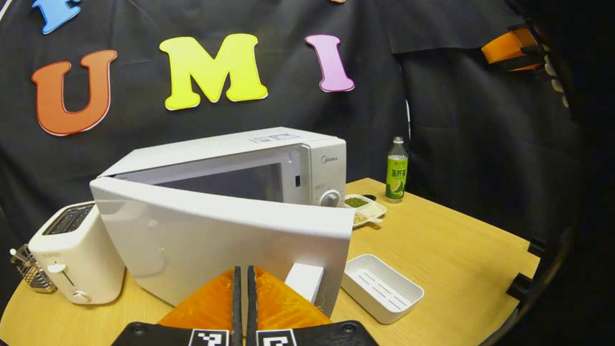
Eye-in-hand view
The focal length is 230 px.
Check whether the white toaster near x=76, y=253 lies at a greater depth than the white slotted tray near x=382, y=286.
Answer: no
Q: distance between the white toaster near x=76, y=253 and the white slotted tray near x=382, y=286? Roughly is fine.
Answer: Straight line: 48 cm.
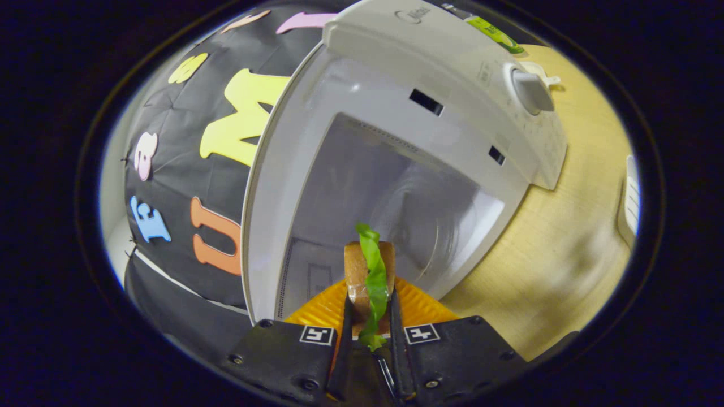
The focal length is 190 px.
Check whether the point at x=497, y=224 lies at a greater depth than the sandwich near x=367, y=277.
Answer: yes
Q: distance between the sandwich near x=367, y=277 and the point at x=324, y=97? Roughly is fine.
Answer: Straight line: 12 cm.
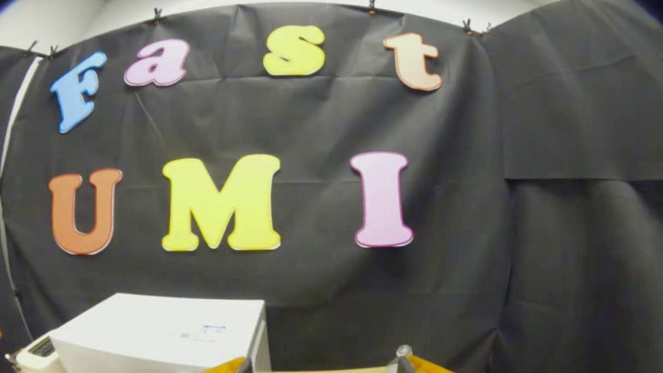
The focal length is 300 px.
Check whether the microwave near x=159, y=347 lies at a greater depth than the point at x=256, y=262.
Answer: no
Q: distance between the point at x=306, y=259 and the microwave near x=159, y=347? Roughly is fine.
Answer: Straight line: 51 cm.
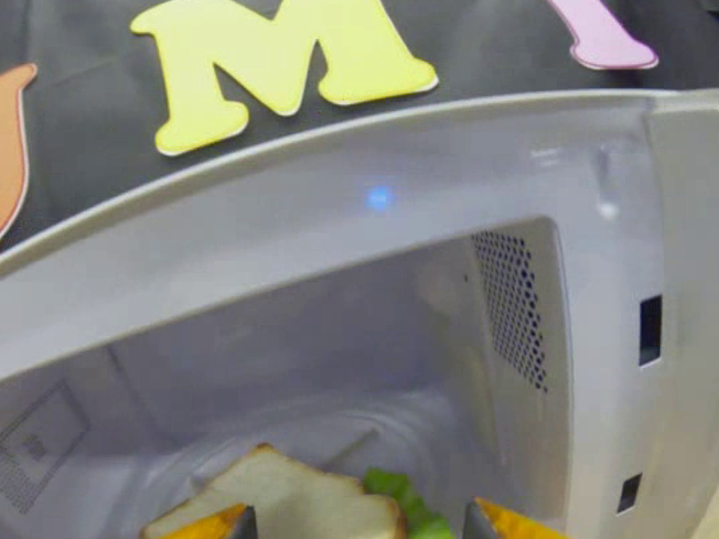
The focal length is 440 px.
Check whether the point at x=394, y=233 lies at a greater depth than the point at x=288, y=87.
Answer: no
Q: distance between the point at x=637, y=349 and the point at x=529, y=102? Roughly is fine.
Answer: Straight line: 9 cm.
